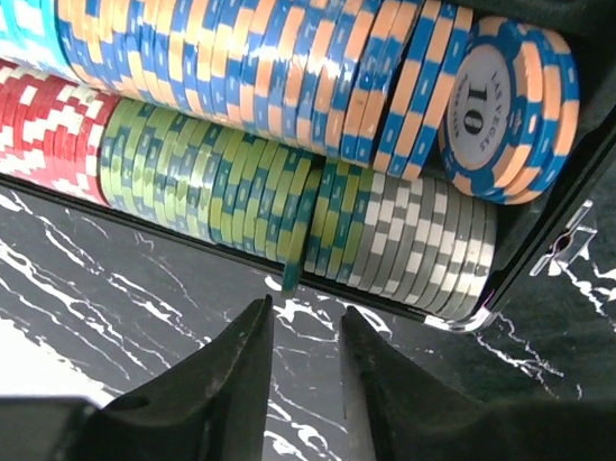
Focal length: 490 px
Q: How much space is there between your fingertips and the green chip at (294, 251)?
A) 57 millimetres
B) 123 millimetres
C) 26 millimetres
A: C
